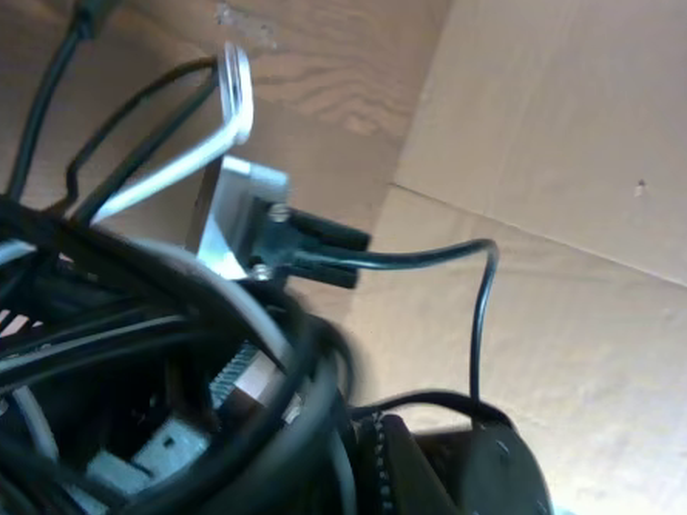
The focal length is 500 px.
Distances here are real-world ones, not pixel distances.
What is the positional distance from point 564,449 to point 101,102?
0.82 meters

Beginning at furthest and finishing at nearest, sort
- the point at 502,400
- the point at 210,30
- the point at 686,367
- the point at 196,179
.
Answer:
the point at 502,400, the point at 686,367, the point at 196,179, the point at 210,30

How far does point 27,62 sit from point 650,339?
82.0 centimetres

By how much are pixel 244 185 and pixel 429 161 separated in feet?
2.40

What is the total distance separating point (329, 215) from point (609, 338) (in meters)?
0.47

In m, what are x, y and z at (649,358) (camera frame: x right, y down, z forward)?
(0.462, 0.153, 0.744)

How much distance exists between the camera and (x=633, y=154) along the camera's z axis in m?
0.72

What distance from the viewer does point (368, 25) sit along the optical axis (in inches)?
22.14

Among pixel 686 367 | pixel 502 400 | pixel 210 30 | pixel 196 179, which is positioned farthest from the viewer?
pixel 502 400

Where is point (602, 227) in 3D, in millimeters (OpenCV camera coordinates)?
(392, -46, 750)

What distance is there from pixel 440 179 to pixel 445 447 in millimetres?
735

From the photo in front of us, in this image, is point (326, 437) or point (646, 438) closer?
point (326, 437)

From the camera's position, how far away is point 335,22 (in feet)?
1.63

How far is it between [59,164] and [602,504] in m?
0.89

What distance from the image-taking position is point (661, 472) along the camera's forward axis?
29.58 inches

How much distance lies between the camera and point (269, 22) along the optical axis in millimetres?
402

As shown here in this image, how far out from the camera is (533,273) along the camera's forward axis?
798 mm

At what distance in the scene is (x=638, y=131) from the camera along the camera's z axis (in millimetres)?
719

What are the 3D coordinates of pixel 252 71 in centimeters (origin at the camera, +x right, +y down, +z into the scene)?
(-7.3, -14.9, 40.4)

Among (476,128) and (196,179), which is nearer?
(196,179)

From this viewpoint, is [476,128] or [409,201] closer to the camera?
[476,128]

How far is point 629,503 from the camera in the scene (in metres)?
0.77

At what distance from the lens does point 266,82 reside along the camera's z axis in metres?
0.43
